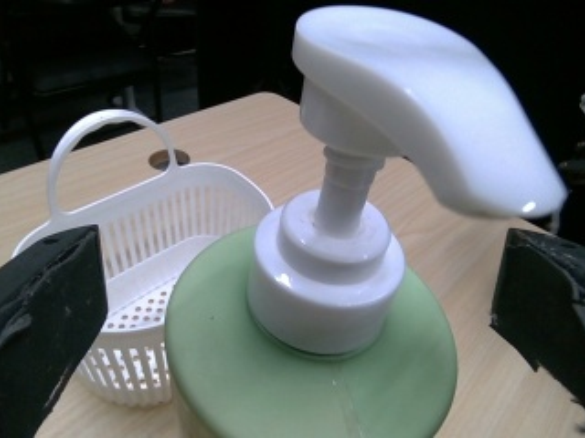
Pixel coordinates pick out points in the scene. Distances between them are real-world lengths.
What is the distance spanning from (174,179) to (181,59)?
7.531ft

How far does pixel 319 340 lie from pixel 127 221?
0.224 meters

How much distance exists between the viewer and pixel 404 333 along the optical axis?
109mm

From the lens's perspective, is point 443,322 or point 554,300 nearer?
point 554,300

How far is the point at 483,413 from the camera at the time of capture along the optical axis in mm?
295

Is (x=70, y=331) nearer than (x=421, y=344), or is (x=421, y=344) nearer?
(x=70, y=331)

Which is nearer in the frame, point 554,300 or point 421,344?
point 554,300

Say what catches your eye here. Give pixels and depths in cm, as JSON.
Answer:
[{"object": "green pump bottle", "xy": [315, 364], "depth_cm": 9.7}]

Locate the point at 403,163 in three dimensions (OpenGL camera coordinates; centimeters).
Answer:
(14.8, 7.5, -54.7)

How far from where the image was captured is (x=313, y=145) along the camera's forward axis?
0.550 metres

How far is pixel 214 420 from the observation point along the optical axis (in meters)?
0.086

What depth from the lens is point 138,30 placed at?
4.876ft

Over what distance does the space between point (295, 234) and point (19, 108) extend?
200.3 centimetres

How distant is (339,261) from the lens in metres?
0.083

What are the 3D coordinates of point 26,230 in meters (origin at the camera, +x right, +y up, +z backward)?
(-0.255, -0.012, -0.361)

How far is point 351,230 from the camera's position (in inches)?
3.44

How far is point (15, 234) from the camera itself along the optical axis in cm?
35.5

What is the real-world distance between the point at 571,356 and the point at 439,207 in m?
0.430
